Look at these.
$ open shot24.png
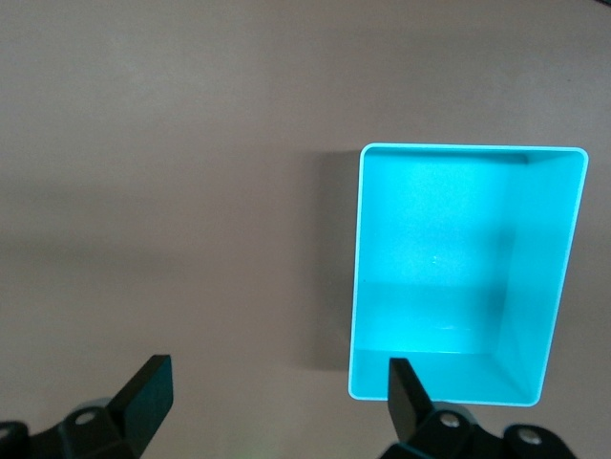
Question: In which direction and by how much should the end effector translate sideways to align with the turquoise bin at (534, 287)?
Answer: 29cm right

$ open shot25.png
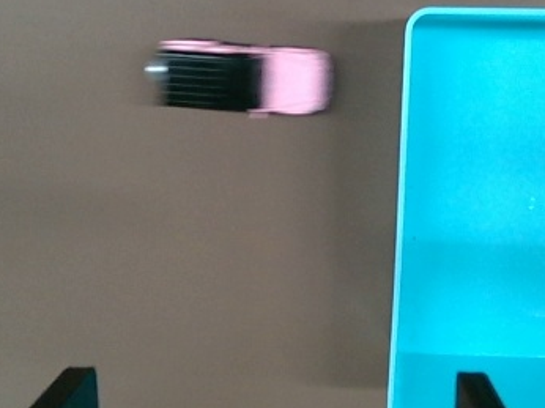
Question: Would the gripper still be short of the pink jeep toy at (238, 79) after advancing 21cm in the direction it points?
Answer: yes

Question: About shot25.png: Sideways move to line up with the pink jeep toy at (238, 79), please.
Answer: 5cm left

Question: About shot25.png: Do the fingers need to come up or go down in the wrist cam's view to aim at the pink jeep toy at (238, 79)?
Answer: up

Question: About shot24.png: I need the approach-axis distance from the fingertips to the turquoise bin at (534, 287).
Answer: 28cm

